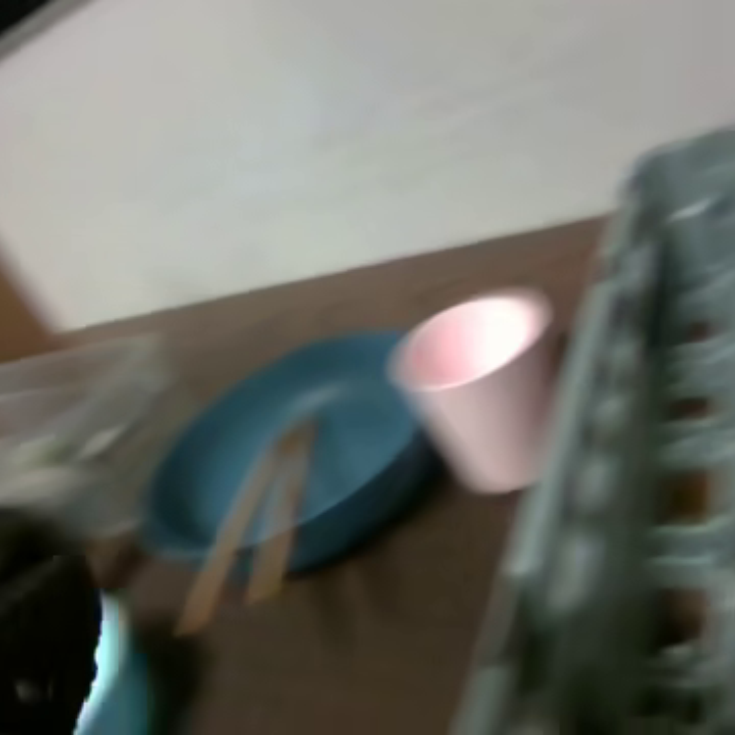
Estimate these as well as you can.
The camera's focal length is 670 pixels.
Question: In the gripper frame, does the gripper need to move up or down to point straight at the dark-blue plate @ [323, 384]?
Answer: It's down in the gripper's frame.

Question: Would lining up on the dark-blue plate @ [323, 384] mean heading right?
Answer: no

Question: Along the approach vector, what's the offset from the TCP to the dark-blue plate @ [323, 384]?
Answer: 375 millimetres ahead.

